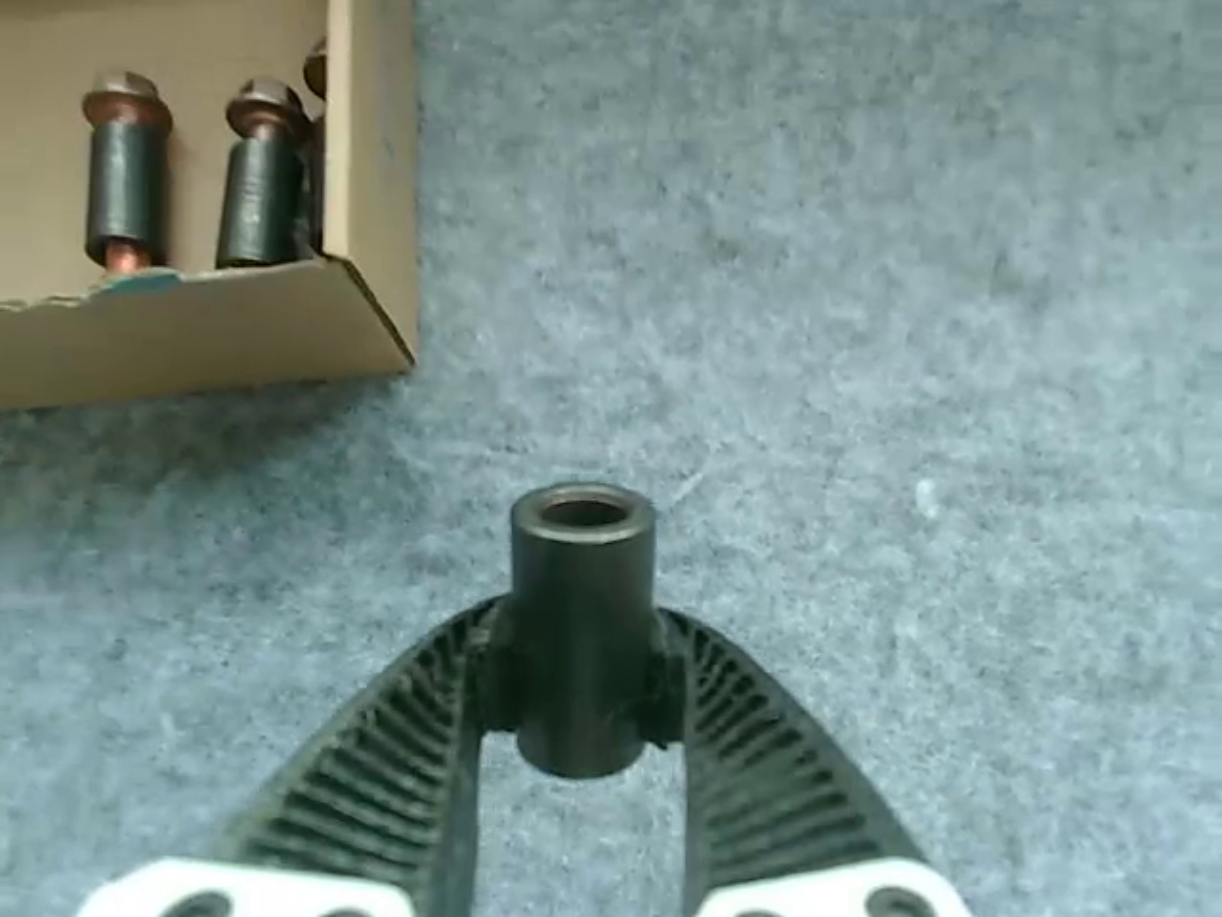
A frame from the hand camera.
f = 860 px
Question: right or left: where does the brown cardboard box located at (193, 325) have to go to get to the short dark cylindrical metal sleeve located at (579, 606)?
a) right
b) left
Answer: a) right

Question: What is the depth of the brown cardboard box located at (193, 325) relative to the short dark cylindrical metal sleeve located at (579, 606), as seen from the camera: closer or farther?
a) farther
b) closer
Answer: a) farther

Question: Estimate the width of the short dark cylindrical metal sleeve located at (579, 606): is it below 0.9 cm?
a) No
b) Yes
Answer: a) No

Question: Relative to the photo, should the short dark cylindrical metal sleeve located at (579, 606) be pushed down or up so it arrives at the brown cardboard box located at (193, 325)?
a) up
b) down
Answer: a) up

